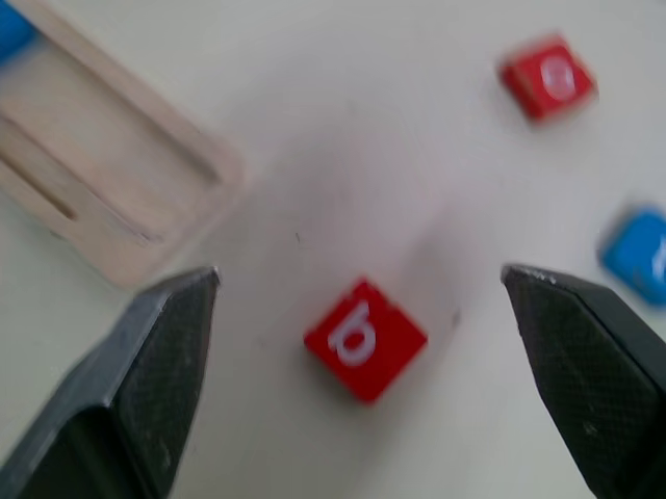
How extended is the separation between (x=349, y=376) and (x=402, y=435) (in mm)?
27

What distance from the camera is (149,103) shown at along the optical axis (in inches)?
6.00

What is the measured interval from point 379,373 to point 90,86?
14.7 cm

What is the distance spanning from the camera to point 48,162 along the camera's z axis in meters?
0.144

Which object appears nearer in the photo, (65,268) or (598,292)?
(598,292)

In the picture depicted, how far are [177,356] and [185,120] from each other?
0.353ft

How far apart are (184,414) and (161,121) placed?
0.115m

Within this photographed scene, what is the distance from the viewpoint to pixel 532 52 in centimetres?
17.5

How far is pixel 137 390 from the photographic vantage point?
0.198ft

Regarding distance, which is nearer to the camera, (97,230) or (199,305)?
(199,305)

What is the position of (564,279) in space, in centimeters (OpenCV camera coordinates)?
(4.6, 0.6, 8.0)

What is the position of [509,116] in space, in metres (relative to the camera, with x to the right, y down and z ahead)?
(0.077, -0.056, 0.174)

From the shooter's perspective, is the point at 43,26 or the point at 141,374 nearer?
the point at 141,374

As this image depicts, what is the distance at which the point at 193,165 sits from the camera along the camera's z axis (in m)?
0.151

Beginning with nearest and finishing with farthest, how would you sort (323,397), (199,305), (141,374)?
(141,374) < (199,305) < (323,397)

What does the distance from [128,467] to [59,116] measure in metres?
0.137

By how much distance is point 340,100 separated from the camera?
0.169m

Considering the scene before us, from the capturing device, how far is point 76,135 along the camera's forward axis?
5.80 inches

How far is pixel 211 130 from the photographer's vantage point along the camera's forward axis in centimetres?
15.7

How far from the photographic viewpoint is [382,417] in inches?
5.28

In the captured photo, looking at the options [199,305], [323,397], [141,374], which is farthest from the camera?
[323,397]

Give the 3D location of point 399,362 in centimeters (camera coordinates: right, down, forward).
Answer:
(2.2, 3.6, 12.9)

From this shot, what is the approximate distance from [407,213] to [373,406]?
72 millimetres
